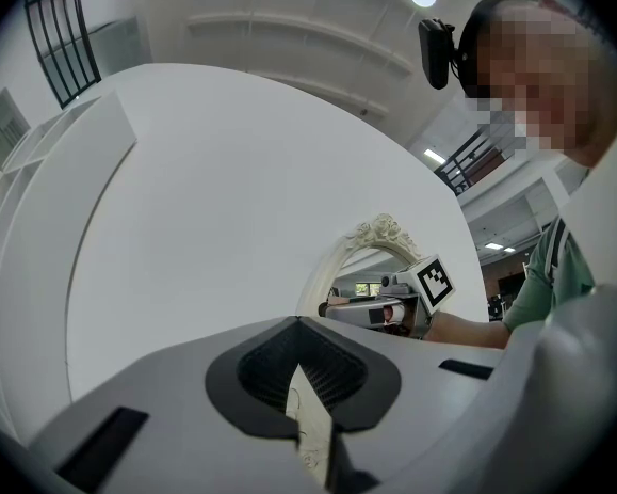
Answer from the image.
**Question:** Could you tell me how far apart the spot at x=178, y=269 and the spot at x=196, y=171 really are? No need to be exact. Tell me briefly.
**Answer:** Around 0.31 m, point to point.

**Question:** Could you tell me how far apart the spot at x=429, y=114 and the spot at x=341, y=328 really are? No need to be exact. Tell me briefly.
**Answer:** Around 6.05 m, point to point.

**Question:** Could you tell me how far apart the spot at x=392, y=117 and the spot at x=360, y=292 really are? No need to be exact. Tell me briefly.
**Answer:** Around 5.48 m, point to point.

